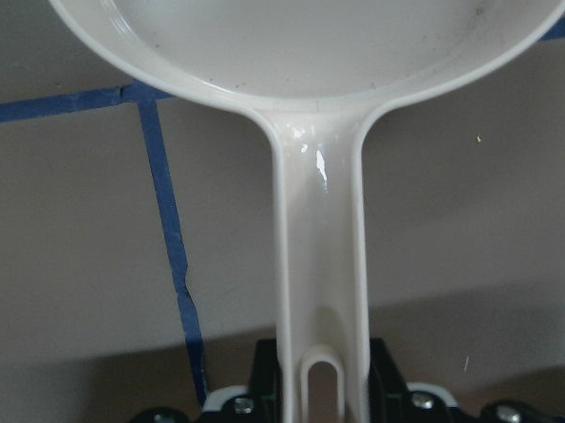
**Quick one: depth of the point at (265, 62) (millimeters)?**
215

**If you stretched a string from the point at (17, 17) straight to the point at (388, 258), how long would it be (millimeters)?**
238

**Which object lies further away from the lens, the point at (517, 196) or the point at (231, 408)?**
point at (517, 196)

